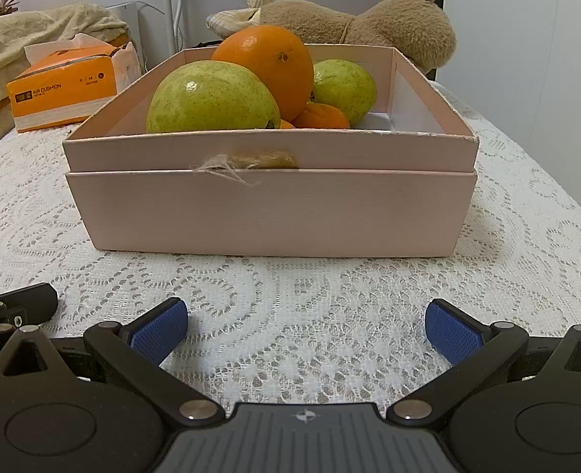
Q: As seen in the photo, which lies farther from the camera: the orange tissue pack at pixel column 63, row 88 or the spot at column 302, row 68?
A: orange tissue pack at pixel column 63, row 88
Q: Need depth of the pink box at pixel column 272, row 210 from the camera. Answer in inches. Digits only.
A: 6.3
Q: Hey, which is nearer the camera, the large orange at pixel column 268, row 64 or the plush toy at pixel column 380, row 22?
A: large orange
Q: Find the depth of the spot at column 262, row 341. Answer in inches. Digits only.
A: 5.6
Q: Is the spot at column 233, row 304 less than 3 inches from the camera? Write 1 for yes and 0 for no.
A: 0
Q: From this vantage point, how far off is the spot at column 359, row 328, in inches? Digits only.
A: 5.8
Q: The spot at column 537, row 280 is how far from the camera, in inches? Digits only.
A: 6.2
